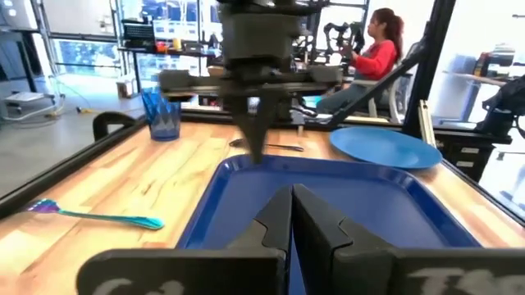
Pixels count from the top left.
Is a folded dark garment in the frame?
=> No
